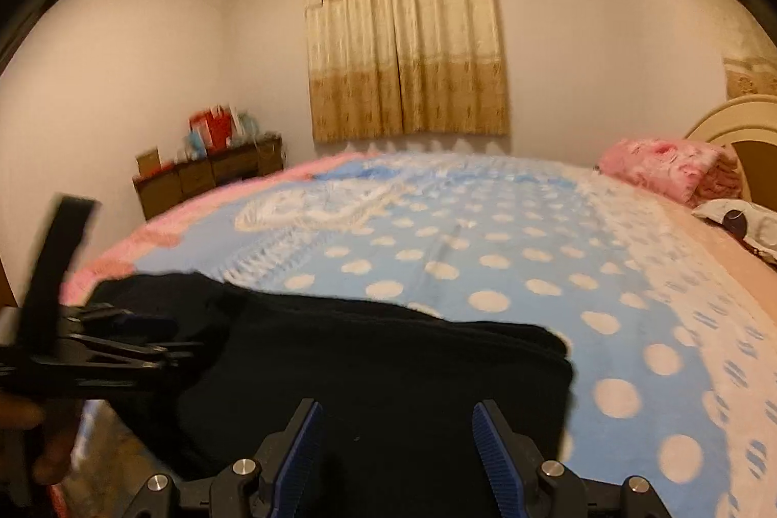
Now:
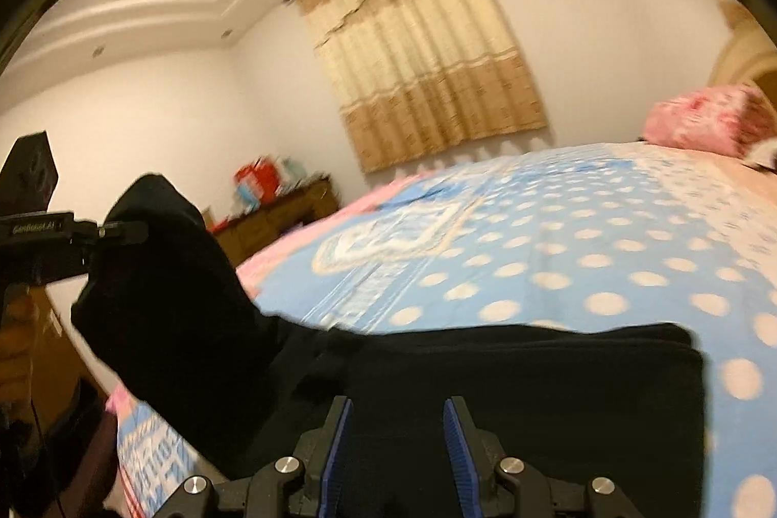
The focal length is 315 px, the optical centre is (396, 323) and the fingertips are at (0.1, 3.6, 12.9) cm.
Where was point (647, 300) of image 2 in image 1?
[531, 305]
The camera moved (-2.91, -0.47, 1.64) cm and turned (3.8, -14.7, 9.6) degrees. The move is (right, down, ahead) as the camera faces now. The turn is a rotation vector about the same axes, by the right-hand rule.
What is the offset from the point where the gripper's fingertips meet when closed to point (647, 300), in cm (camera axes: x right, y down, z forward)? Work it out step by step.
Match in image 1: (531, 305)
Lens distortion: too large to triangulate
Depth by eye ≈ 17.6 cm
Right of the camera ≈ 18.5 cm
Down from the camera ≈ -1.7 cm
Offset = (right, down, depth) − fingertips = (18.5, -1.7, 17.6) − (0.1, 3.6, 12.9) = (18.4, -5.3, 4.7) cm
If I closed now, would that point be between the fingertips? no
